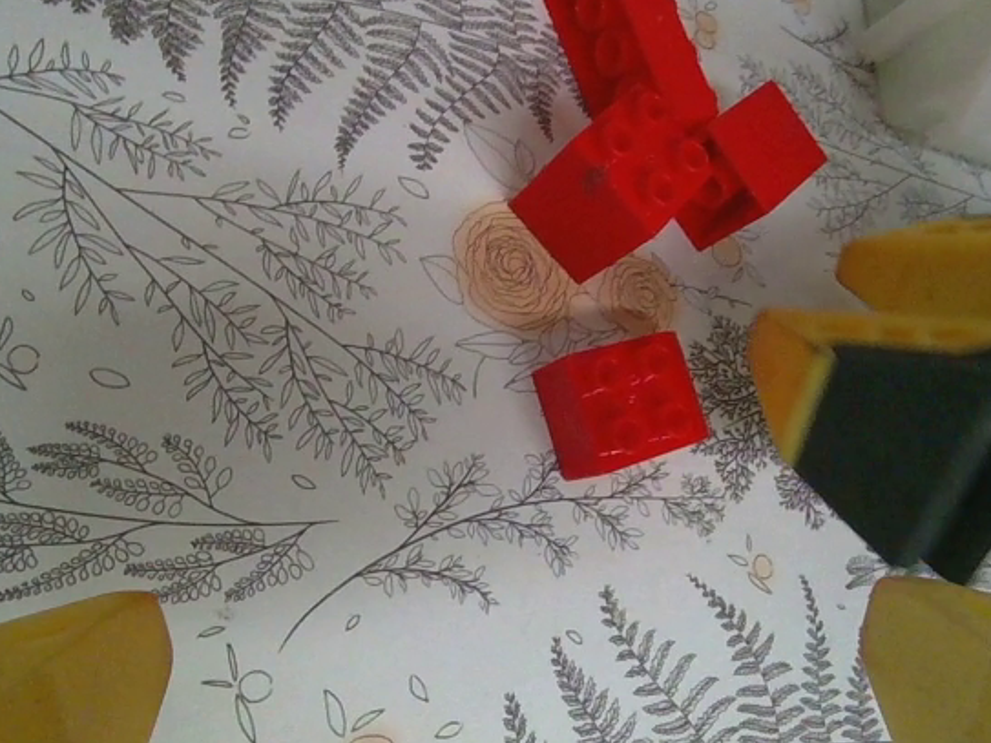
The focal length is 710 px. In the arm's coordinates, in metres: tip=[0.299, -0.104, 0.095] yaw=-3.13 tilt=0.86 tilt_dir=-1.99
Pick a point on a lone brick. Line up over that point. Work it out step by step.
Lone brick: at (621, 400)
Where the gripper would land: (361, 607)
Offset right in the picture: about 0.059 m
Offset up in the picture: about 0.049 m
Picture right, in the arm's axes = (cos(yaw), sin(yaw)) = (cos(-3.13), sin(-3.13)) = (-1.000, -0.012)
Picture up, in the arm's axes = (-sin(yaw), cos(yaw)) = (0.012, -1.000)
Move = offset right * picture right + offset up * picture up = 0.059 * (-1.000, -0.012) + 0.049 * (0.012, -1.000) = (-0.058, -0.050) m
Target = tip + move = (0.299, -0.104) + (-0.058, -0.050) = (0.241, -0.154) m
Distance to move = sqrt((-0.058)^2 + (-0.050)^2) = 0.077 m
Lined up already (within 0.02 m)? 0.077 >= 0.02, so no
